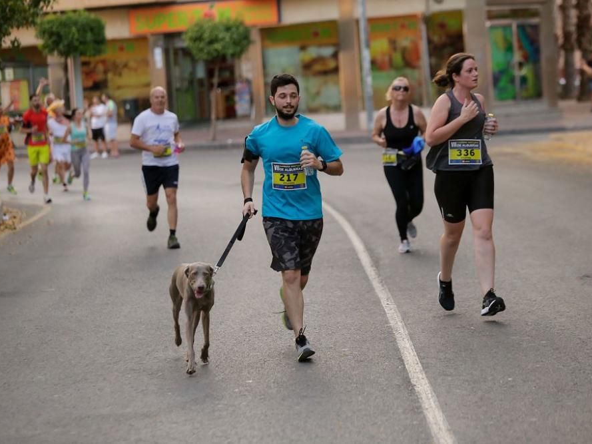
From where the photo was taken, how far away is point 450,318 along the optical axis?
832 centimetres

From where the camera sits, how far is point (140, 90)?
4081 cm

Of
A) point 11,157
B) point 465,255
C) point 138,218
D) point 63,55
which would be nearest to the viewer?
point 465,255

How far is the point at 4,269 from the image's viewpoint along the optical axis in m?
12.4

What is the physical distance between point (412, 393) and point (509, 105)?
3309 centimetres

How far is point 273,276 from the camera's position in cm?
1079

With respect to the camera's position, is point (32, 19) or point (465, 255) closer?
point (465, 255)

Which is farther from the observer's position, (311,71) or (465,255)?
(311,71)

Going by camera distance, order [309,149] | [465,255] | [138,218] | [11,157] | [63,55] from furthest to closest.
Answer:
[63,55] → [11,157] → [138,218] → [465,255] → [309,149]

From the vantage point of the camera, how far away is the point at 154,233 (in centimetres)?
1455

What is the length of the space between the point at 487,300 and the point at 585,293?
1.39 metres

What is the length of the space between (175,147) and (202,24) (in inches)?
950

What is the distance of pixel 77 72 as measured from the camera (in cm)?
4023

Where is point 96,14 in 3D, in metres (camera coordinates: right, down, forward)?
(-7.03, -7.29, 40.66)

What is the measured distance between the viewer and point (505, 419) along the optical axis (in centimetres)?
573

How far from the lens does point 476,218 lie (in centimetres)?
817

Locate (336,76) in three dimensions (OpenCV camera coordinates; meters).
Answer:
(1.38, -4.95, 39.15)

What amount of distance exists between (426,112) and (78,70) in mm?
12177

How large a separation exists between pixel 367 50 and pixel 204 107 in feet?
29.5

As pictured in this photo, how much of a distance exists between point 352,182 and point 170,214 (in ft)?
24.9

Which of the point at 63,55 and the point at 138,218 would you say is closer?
the point at 138,218

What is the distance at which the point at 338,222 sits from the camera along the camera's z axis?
14.7 metres

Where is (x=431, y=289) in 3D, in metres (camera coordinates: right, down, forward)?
(1.12, 0.56, 9.56)
